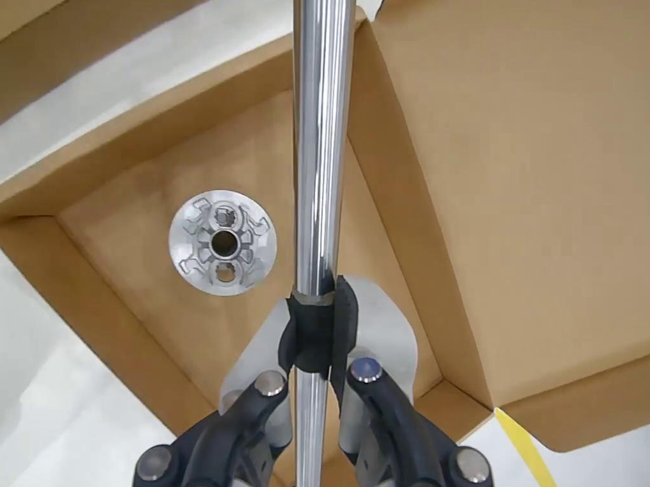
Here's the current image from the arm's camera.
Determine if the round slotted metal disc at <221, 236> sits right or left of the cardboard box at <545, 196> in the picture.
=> Left.
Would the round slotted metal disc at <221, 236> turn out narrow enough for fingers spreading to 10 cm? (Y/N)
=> Y.
